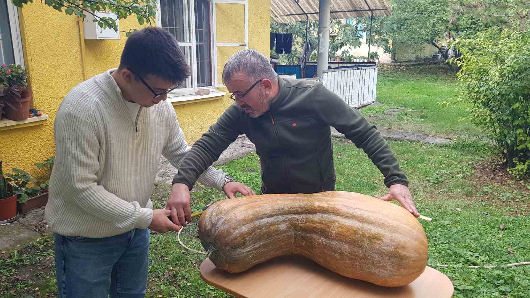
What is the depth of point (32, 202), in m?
4.750
